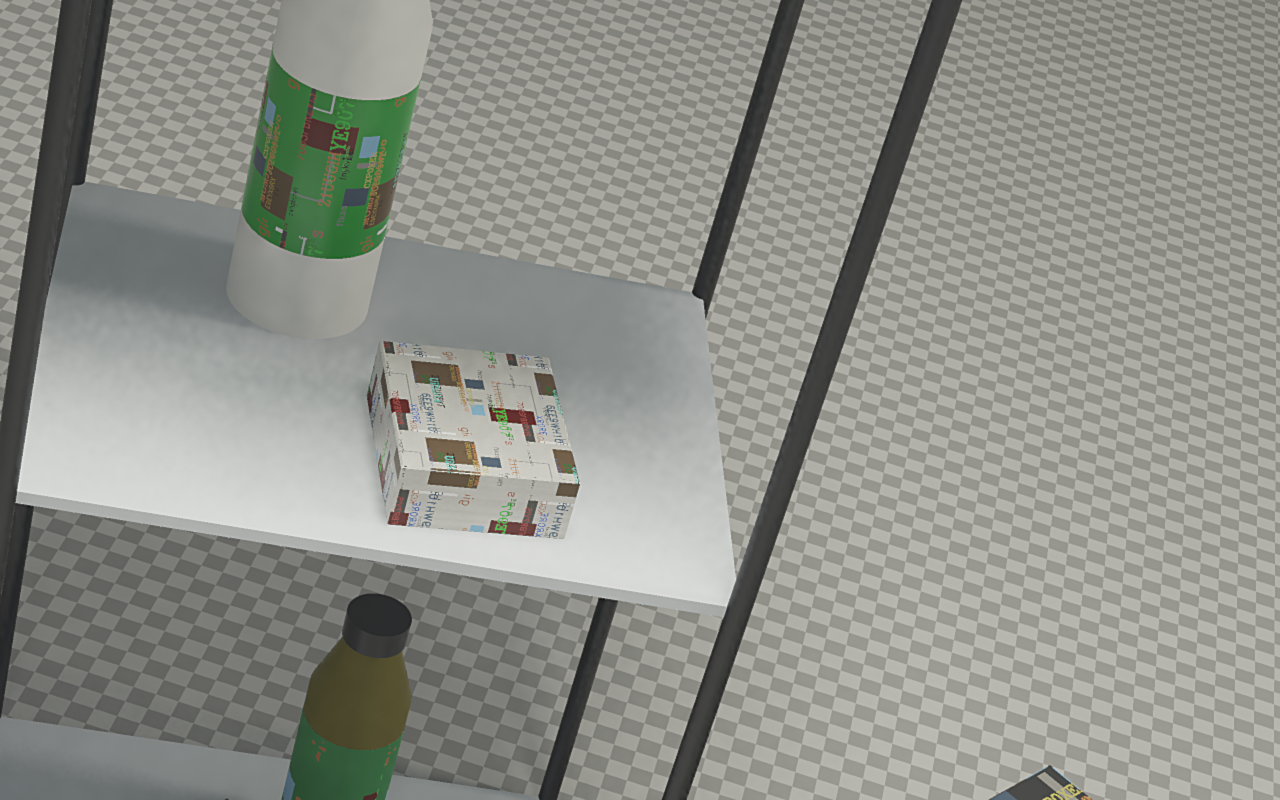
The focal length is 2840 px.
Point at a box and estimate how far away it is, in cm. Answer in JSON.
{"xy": [471, 441], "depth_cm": 109.1}
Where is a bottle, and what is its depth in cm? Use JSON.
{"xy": [355, 708], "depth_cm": 129.8}
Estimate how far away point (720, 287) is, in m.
1.904
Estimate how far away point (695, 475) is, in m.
1.160
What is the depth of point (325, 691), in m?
1.302
